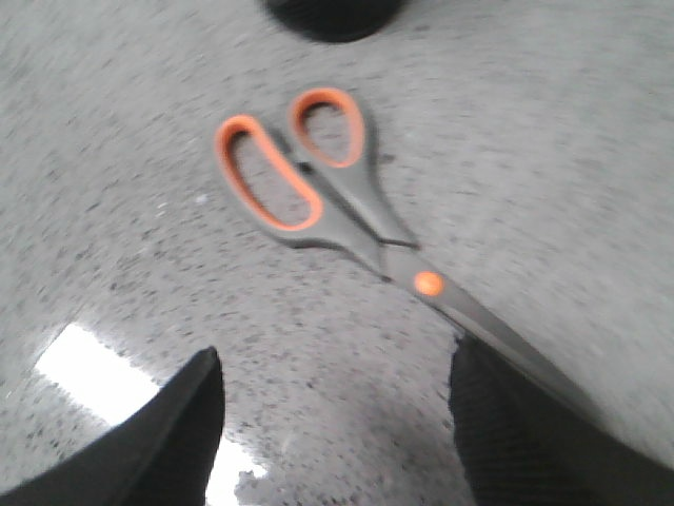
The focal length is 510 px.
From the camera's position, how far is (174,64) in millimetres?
268

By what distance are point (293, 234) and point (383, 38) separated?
0.121 m

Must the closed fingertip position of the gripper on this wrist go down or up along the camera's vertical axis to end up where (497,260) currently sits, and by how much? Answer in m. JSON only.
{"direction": "up", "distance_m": 0.024}

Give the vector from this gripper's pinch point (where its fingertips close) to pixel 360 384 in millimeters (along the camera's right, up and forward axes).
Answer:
(7, -26, 94)

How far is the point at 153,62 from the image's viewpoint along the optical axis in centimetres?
26.9

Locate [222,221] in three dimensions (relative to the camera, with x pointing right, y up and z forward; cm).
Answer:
(-5.4, 0.9, 23.7)

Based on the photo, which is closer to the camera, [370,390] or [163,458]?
[163,458]

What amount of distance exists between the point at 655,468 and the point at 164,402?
0.074 metres

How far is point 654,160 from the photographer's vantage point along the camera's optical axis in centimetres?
24.1

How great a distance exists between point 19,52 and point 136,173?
0.334 feet

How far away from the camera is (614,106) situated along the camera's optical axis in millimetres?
252

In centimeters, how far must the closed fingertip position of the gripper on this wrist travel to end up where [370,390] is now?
9.8

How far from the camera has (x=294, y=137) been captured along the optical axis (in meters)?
0.239

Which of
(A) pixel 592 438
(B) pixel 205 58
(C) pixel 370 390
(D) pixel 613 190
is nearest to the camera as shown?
(A) pixel 592 438

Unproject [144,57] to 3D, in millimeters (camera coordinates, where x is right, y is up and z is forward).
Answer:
(-102, 96, 270)

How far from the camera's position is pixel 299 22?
266 millimetres

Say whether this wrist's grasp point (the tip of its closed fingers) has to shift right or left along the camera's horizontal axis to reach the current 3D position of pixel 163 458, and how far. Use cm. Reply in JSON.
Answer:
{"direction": "left", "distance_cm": 2.7}

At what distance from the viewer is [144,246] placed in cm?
23.4

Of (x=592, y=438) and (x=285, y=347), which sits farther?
(x=285, y=347)

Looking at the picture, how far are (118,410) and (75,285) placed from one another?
0.193 ft

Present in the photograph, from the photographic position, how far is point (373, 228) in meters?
0.224

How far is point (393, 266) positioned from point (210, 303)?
8.1cm

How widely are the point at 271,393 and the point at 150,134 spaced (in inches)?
5.45

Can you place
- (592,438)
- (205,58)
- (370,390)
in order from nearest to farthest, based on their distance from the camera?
(592,438) < (370,390) < (205,58)

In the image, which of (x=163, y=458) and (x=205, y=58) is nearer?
(x=163, y=458)

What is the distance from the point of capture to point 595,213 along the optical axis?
23.3 cm

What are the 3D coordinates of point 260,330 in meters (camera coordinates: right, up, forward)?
(-0.034, -0.038, 0.220)
